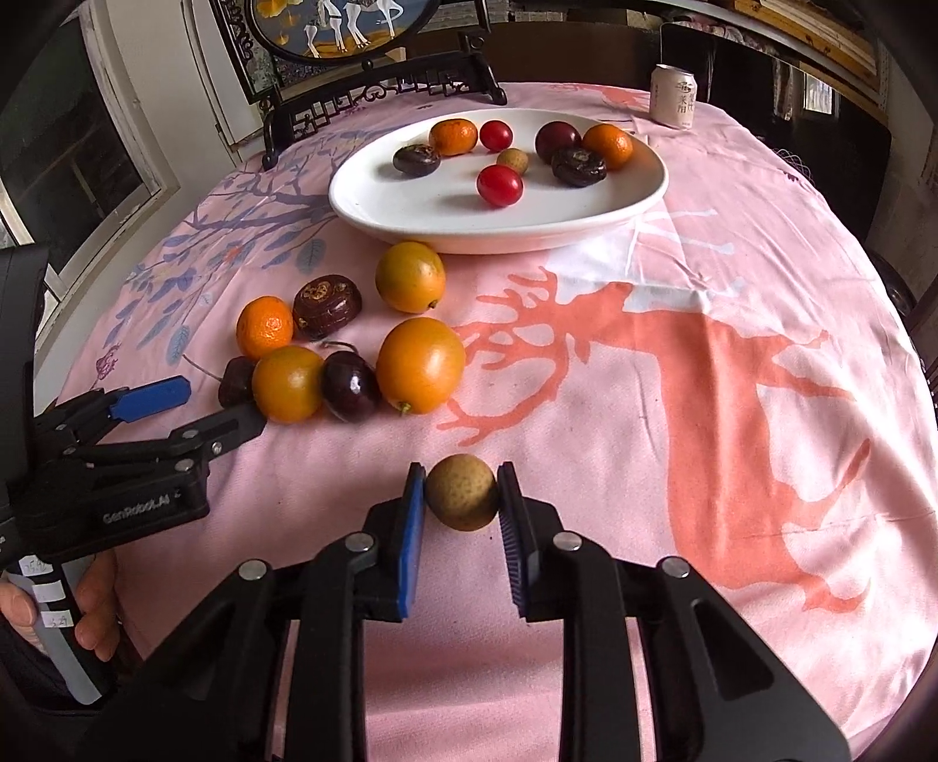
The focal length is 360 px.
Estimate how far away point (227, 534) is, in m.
0.131
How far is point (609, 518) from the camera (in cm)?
12.0
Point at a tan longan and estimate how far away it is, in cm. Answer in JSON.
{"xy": [462, 491], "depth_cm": 10.7}
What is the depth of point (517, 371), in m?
0.162
